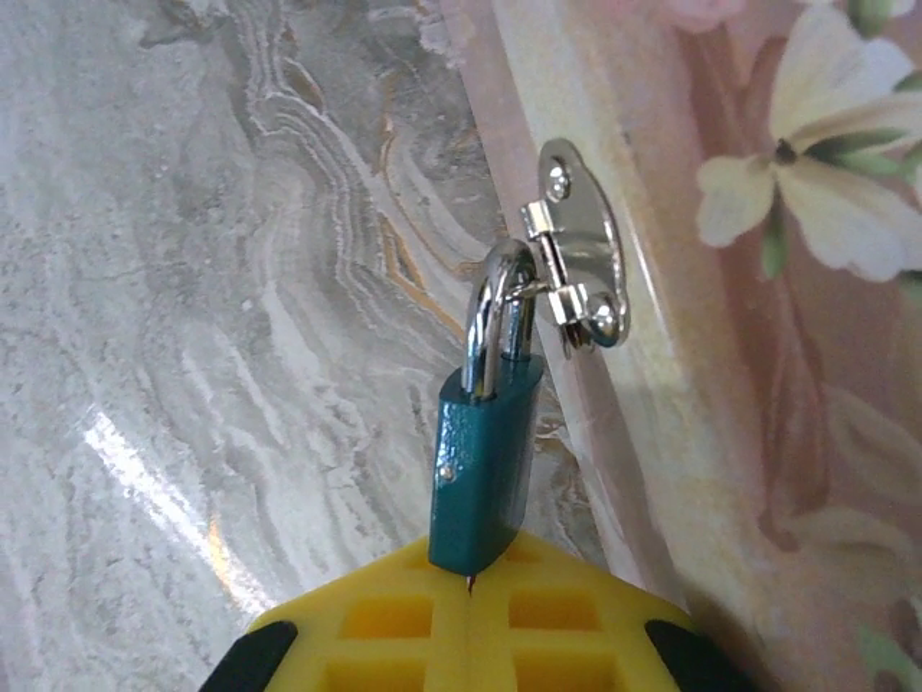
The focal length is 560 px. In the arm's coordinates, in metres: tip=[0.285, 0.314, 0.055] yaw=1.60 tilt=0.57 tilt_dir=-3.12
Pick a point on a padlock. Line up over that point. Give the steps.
Padlock: at (487, 400)
Spot straight below the gripper: (468, 519)
Gap right in the image ≈ 0.003 m
Gap up in the image ≈ 0.025 m
Image right, in the arm's axes = (cos(yaw), sin(yaw)) = (cos(1.60), sin(1.60)) = (-0.029, 1.000)
Image up, in the arm's axes = (-sin(yaw), cos(yaw)) = (-1.000, -0.029)
Move = gap right * image right + gap up * image up = 0.003 * (-0.029, 1.000) + 0.025 * (-1.000, -0.029) = (-0.025, 0.002) m
Goal = tip + move = (0.285, 0.314) + (-0.025, 0.002) = (0.260, 0.316) m
Distance to move = sqrt((-0.025)^2 + 0.002^2) = 0.025 m
Lined up to begin with (within 0.02 m)? 0.025 >= 0.02, so no
